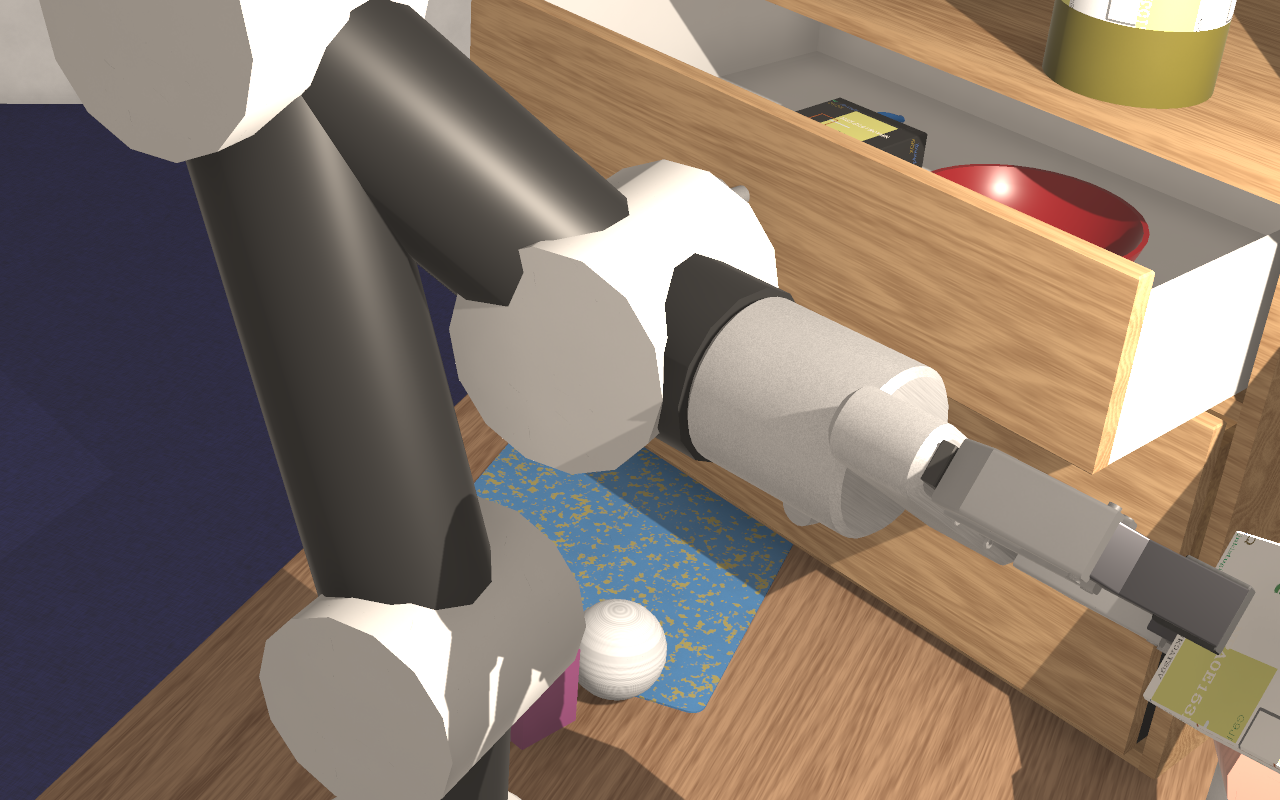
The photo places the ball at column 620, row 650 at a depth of 97 centimeters.
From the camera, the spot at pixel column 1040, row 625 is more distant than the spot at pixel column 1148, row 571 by 44 centimeters.
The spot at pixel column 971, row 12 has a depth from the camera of 100 centimeters.
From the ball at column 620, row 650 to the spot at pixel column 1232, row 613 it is 48 centimeters.
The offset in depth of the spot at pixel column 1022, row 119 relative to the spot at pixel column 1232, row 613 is 60 centimeters.
